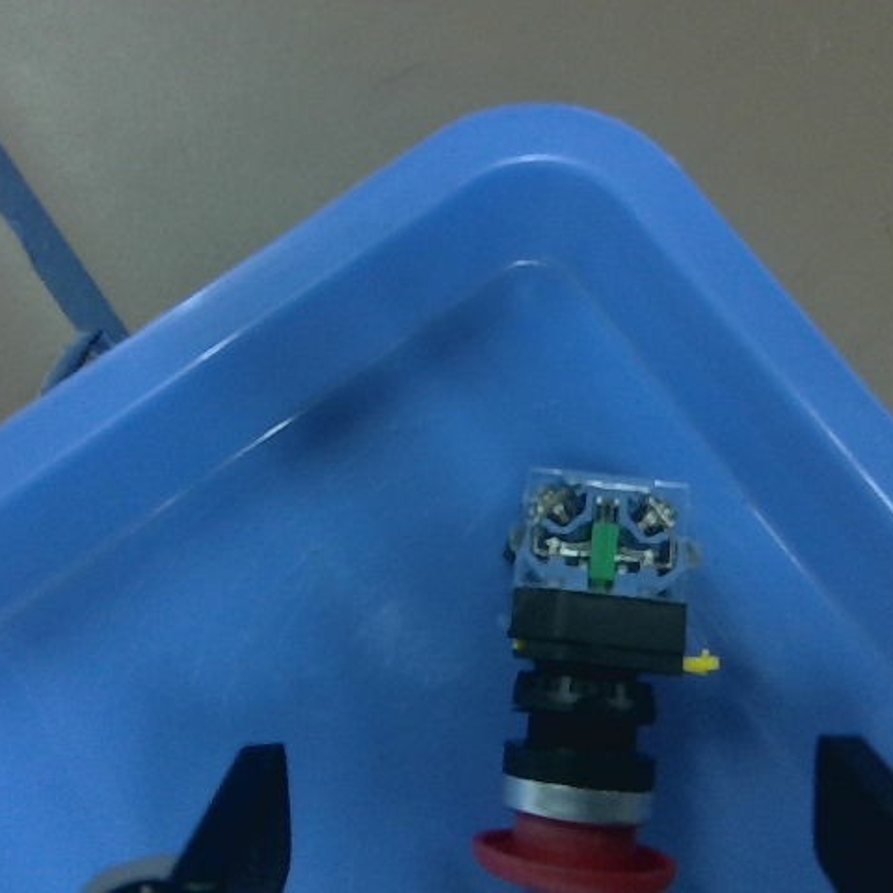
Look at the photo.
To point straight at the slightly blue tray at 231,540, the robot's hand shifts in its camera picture up.
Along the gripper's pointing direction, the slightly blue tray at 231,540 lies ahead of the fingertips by 3.2 centimetres.
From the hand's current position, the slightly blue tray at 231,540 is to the left.
